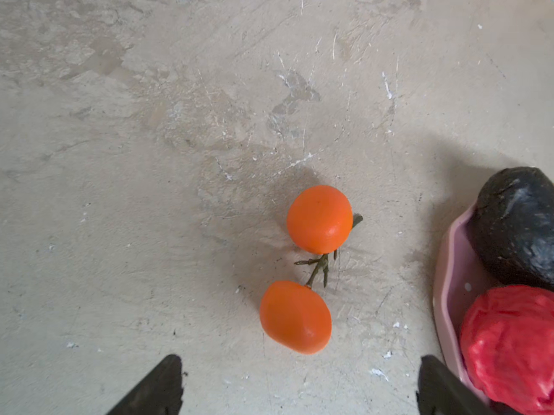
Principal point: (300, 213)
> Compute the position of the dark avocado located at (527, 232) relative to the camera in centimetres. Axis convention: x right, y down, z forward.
(14.1, 1.1, 17.5)
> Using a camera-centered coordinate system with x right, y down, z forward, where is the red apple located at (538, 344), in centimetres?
(12.1, 6.3, 14.4)
